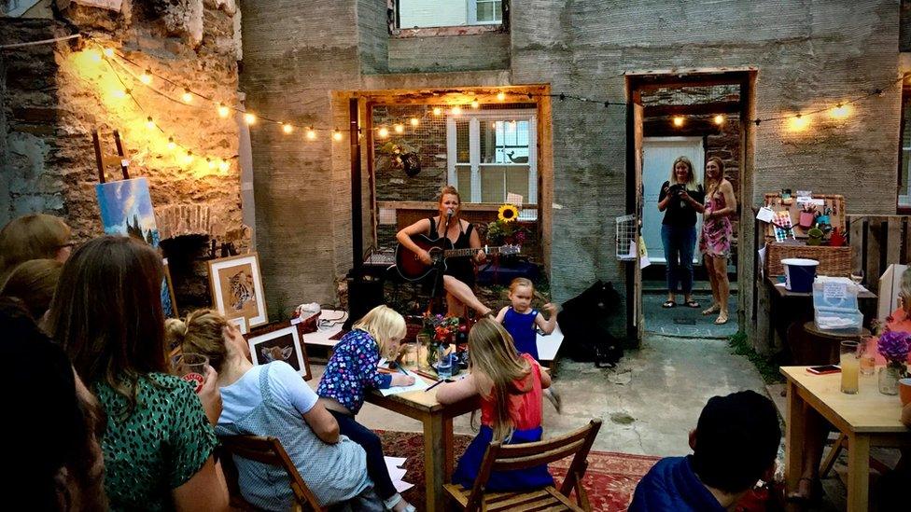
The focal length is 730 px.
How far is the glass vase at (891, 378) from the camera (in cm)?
367.4
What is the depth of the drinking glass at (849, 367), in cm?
372.3
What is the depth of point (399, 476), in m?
4.824
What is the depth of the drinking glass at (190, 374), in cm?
254.3
